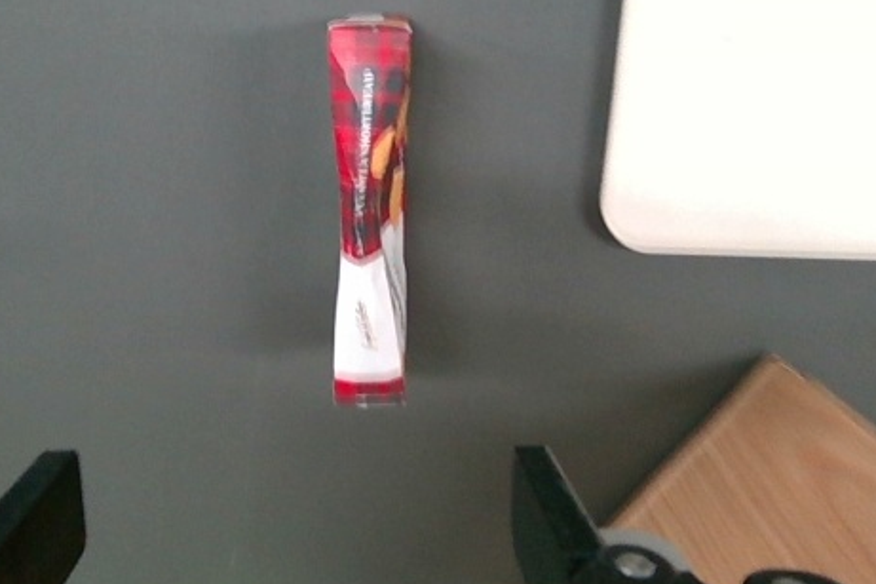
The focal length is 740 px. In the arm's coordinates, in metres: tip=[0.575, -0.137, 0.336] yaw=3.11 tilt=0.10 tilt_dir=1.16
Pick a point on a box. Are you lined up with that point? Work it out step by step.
Box: pixel (371, 210)
Where the gripper would land: (335, 205)
Offset right in the image ≈ 0.019 m
Offset up in the image ≈ -0.001 m
Image right, in the arm's axes = (cos(yaw), sin(yaw)) = (cos(3.11), sin(3.11)) = (-1.000, 0.032)
Image up, in the arm's axes = (-sin(yaw), cos(yaw)) = (-0.032, -1.000)
Move = offset right * image right + offset up * image up = 0.019 * (-1.000, 0.032) + (-0.001) * (-0.032, -1.000) = (-0.019, 0.002) m
Target = tip + move = (0.575, -0.137) + (-0.019, 0.002) = (0.556, -0.135) m
Length of the move = sqrt((-0.019)^2 + 0.002^2) = 0.019 m
Lined up (within 0.02 m)? 0.019 < 0.02, so yes
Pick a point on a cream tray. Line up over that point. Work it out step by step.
Cream tray: pixel (787, 21)
Where the gripper would land: (335, 205)
Offset right in the image ≈ 0.275 m
Offset up in the image ≈ 0.091 m
Image right, in the arm's axes = (cos(yaw), sin(yaw)) = (cos(3.11), sin(3.11)) = (-1.000, 0.032)
Image up, in the arm's axes = (-sin(yaw), cos(yaw)) = (-0.032, -1.000)
Move = offset right * image right + offset up * image up = 0.275 * (-1.000, 0.032) + 0.091 * (-0.032, -1.000) = (-0.278, -0.082) m
Target = tip + move = (0.575, -0.137) + (-0.278, -0.082) = (0.297, -0.219) m
Length of the move = sqrt((-0.278)^2 + (-0.082)^2) = 0.290 m
Lined up before the move (within 0.02 m)? 0.290 >= 0.02, so no
